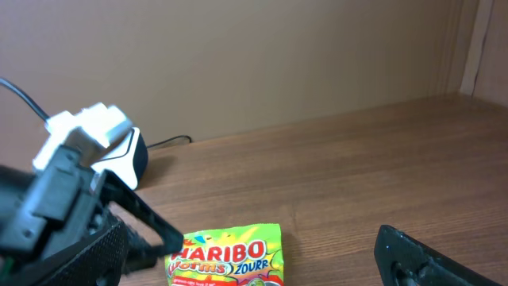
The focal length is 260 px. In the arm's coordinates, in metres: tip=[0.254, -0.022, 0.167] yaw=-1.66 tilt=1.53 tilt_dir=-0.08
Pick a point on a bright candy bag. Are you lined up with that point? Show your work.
Bright candy bag: at (230, 257)
Spot straight below the gripper: below the picture
Gap right in the picture ≈ -0.051 m
Gap up in the picture ≈ 0.125 m
Picture right, in the arm's axes = (cos(yaw), sin(yaw)) = (cos(-1.66), sin(-1.66)) = (-0.089, -0.996)
Picture up, in the arm's axes = (-sin(yaw), cos(yaw)) = (0.996, -0.089)
Move = gap right × picture right + gap up × picture up = -0.051 × (-0.089, -0.996) + 0.125 × (0.996, -0.089) = (0.129, 0.040) m
Goal = tip + move = (0.254, -0.022) + (0.129, 0.040) = (0.383, 0.018) m
Length of the move = √(0.129² + 0.040²) = 0.135 m
Lined up (within 0.02 m)? 0.135 ≥ 0.02, so no
